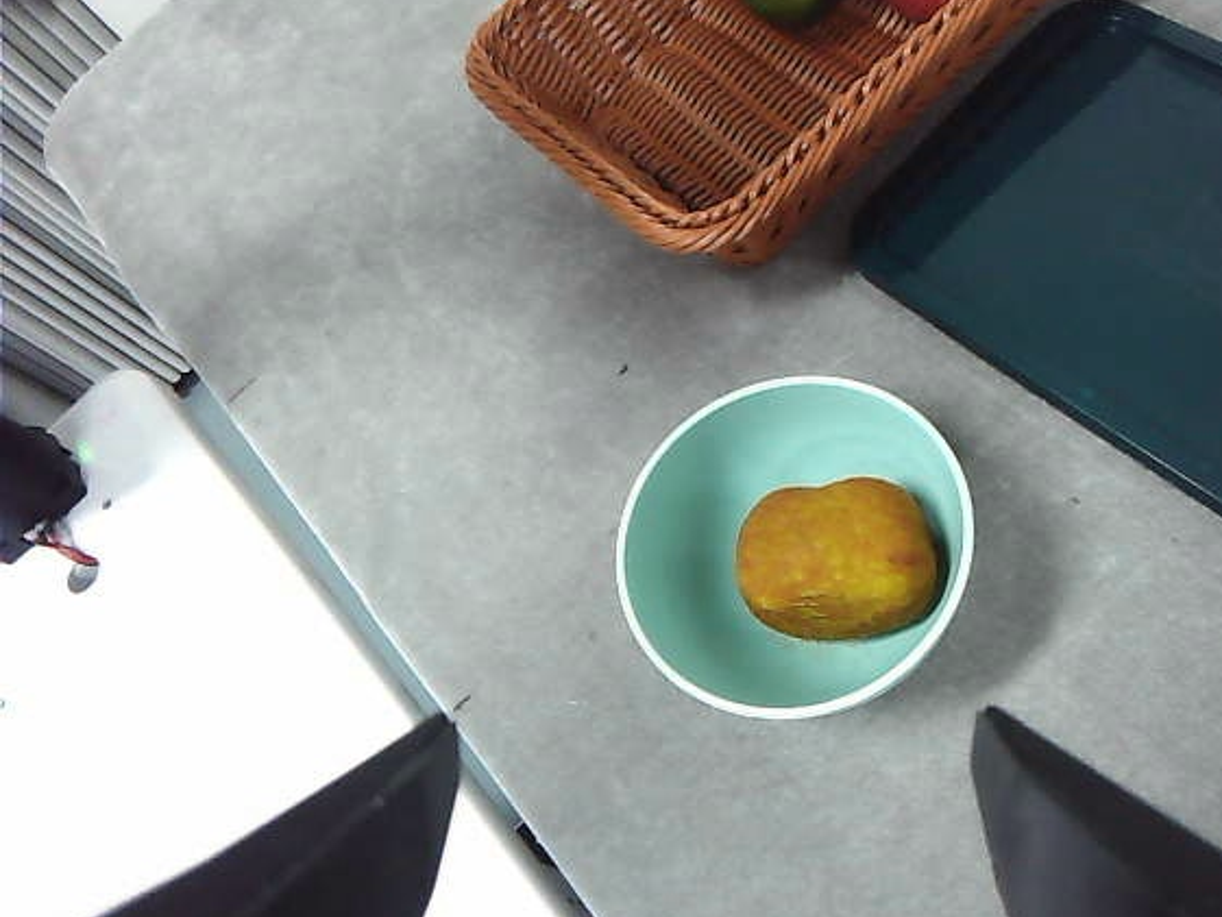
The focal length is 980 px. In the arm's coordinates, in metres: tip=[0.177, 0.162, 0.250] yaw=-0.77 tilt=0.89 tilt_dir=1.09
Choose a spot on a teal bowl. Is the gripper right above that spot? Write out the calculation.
Teal bowl: pixel (772, 434)
Going straight down, the gripper lands at: (944, 905)
Offset right in the picture ≈ -0.043 m
Offset up in the picture ≈ 0.160 m
Picture right, in the arm's axes = (cos(yaw), sin(yaw)) = (cos(-0.77), sin(-0.77)) = (0.718, -0.696)
Picture up, in the arm's axes = (-sin(yaw), cos(yaw)) = (0.696, 0.718)
Move = offset right × picture right + offset up × picture up = -0.043 × (0.718, -0.696) + 0.160 × (0.696, 0.718) = (0.080, 0.145) m
Goal = tip + move = (0.177, 0.162) + (0.080, 0.145) = (0.257, 0.307) m
Length of the move = √(0.080² + 0.145²) = 0.166 m
Lined up (within 0.02 m)? 0.166 ≥ 0.02, so no
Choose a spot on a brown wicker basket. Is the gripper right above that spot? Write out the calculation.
Brown wicker basket: pixel (713, 123)
Going straight down, the gripper lands at: (944, 905)
Offset right in the picture ≈ -0.071 m
Offset up in the picture ≈ 0.341 m
Picture right, in the arm's axes = (cos(yaw), sin(yaw)) = (cos(-0.77), sin(-0.77)) = (0.718, -0.696)
Picture up, in the arm's axes = (-sin(yaw), cos(yaw)) = (0.696, 0.718)
Move = offset right × picture right + offset up × picture up = -0.071 × (0.718, -0.696) + 0.341 × (0.696, 0.718) = (0.186, 0.294) m
Goal = tip + move = (0.177, 0.162) + (0.186, 0.294) = (0.363, 0.456) m
Length of the move = √(0.186² + 0.294²) = 0.348 m
Lined up (within 0.02 m)? 0.348 ≥ 0.02, so no
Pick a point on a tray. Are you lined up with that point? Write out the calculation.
Tray: pixel (1144, 221)
Going straight down, the gripper lands at: (944, 905)
Offset right in the picture ≈ 0.101 m
Offset up in the picture ≈ 0.245 m
Picture right, in the arm's axes = (cos(yaw), sin(yaw)) = (cos(-0.77), sin(-0.77)) = (0.718, -0.696)
Picture up, in the arm's axes = (-sin(yaw), cos(yaw)) = (0.696, 0.718)
Move = offset right × picture right + offset up × picture up = 0.101 × (0.718, -0.696) + 0.245 × (0.696, 0.718) = (0.243, 0.106) m
Goal = tip + move = (0.177, 0.162) + (0.243, 0.106) = (0.420, 0.268) m
Length of the move = √(0.243² + 0.106²) = 0.265 m
Lined up (within 0.02 m)? 0.265 ≥ 0.02, so no
